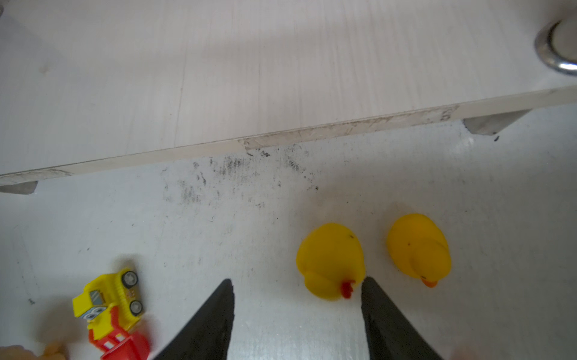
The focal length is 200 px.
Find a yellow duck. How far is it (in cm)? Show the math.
Location: (417, 245)
Edges: (398, 268), (440, 231)
Size in the image = sqrt((440 - 398)**2 + (268 - 231)**2) = 56 px
Real size ~ 3.5 cm
Distance = focal length * real size / size in the image = 200 * 3.5 / 56 = 12.5 cm
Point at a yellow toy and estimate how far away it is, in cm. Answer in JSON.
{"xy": [113, 290], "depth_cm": 16.4}
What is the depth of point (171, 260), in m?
0.185
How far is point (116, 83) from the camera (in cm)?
17.3
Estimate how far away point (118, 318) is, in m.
0.158
